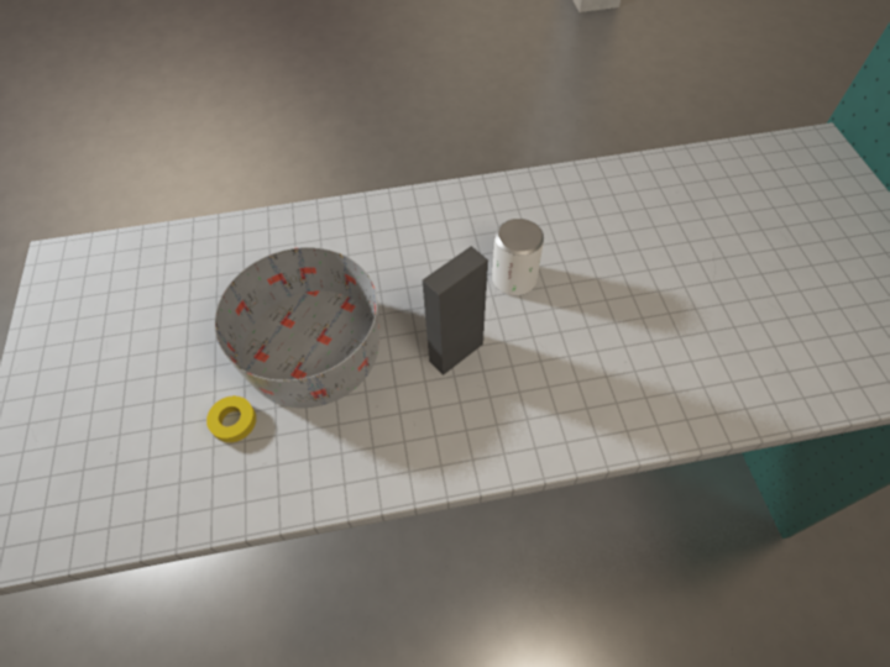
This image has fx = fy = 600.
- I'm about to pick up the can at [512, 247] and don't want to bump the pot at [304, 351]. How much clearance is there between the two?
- 0.20 m
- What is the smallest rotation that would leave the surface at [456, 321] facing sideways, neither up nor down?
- 0°
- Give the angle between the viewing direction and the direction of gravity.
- 32°
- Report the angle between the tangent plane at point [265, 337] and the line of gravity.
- 90°
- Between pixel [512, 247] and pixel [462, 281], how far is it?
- 0.18 m
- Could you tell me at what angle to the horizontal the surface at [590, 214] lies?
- 0°
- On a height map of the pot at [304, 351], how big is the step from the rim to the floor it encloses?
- 0.10 m
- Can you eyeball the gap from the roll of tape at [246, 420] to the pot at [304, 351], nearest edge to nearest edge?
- 0.02 m
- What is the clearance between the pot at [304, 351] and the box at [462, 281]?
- 0.07 m
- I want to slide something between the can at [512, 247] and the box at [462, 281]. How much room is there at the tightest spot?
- 0.09 m
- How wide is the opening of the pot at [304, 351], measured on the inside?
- 0.23 m
